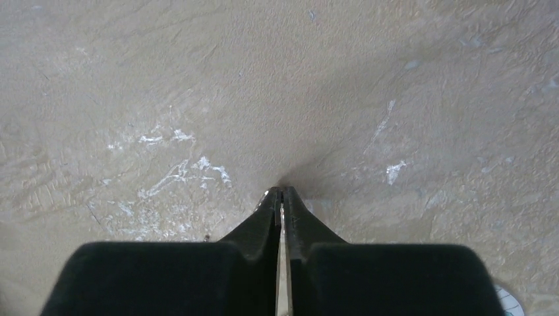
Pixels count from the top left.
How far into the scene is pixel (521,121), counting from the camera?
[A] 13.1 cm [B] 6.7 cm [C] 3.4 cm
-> A
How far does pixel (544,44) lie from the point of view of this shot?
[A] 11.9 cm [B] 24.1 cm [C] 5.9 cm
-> A
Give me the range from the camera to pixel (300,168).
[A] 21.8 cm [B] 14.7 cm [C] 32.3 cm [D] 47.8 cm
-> B
